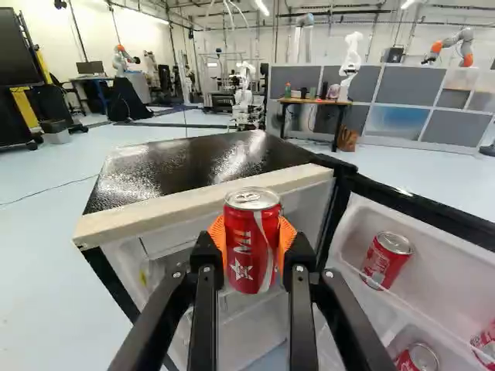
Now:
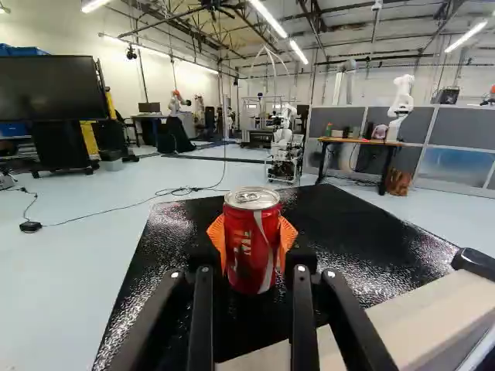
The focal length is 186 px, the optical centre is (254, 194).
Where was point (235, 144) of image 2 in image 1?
[197, 109]
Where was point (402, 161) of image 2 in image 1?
[352, 120]
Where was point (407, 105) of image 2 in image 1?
[355, 64]
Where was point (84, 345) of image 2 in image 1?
[69, 293]
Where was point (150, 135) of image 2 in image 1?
[96, 101]
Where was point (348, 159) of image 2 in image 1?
[307, 120]
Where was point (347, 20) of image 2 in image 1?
out of view
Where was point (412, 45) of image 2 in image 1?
[371, 0]
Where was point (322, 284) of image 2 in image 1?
on the gripper
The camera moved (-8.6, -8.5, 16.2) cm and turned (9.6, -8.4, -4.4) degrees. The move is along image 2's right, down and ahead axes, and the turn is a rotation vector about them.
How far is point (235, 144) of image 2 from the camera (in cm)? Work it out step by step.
Same point in image 1: (197, 109)
Lens distortion: small
Without the rotation = (197, 109) rotated by (-9.6, 8.4, 4.4) degrees = (233, 144)
Shift in x = 233 - 235 = -2 px, too small to triangulate
Depth ~ 687.8 cm
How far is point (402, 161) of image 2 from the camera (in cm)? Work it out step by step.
Same point in image 1: (352, 120)
Lens distortion: small
Without the rotation = (352, 120) rotated by (-9.6, 8.4, 4.4) degrees = (389, 158)
Shift in x = 389 - 402 = -13 px
Pixels from centre = 389 - 254 = 135 px
Depth = (focal length * move right - pixels from centre * move ahead) / shift = (186 * (-8.6) - 135 * 16.2) / (-13) = (-1599.6 - 2187) / (-13) = -3786.6 / (-13) = 291.3 cm
